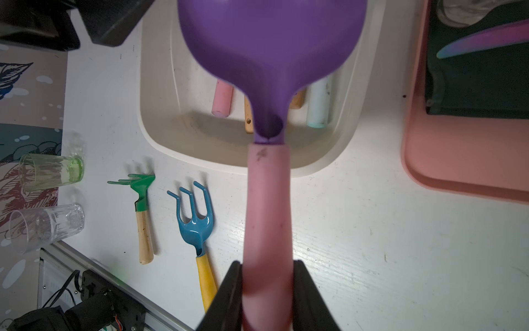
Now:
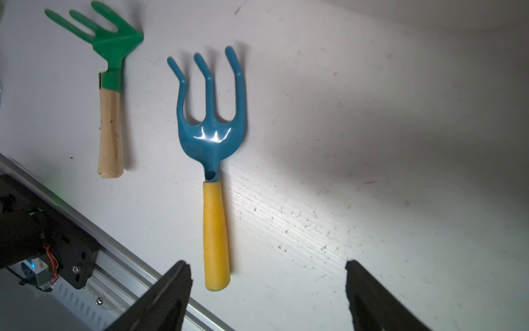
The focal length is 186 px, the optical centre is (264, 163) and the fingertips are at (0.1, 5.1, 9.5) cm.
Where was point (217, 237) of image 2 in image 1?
[208, 291]
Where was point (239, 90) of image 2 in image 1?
[206, 199]
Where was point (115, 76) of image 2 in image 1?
[143, 202]
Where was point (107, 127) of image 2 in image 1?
[141, 233]
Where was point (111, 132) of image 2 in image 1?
[144, 235]
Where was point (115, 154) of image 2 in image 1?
[148, 248]
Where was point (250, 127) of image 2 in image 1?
[217, 217]
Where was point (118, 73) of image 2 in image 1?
[144, 199]
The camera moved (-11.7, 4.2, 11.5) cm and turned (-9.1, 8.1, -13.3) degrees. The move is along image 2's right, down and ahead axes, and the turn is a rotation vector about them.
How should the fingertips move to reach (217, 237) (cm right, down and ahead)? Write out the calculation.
Match in image 1: (208, 291)
Lens distortion: small
Without the rotation = (208, 291) rotated by (9.1, -8.1, 13.3) degrees = (160, 240)
Shift in x = 160 − 217 = -57 px
Pixels from centre = 160 − 264 = -104 px
Depth = (focal length × move right − pixels from centre × move ahead) ÷ shift = (186 × (-11.7) − (-104) × 11.5) ÷ (-57) = (-2176.2 − (-1196)) ÷ (-57) = -980.2 ÷ (-57) = 17.2 cm
Right of the camera ≈ -4.4 cm
Down from the camera ≈ 6.3 cm
Offset = (right, down, depth) − fingertips = (-4.4, 6.3, 17.2) − (0.1, 5.1, 9.5) = (-4.5, 1.2, 7.7) cm
Would closing now pinch that exact spot? no
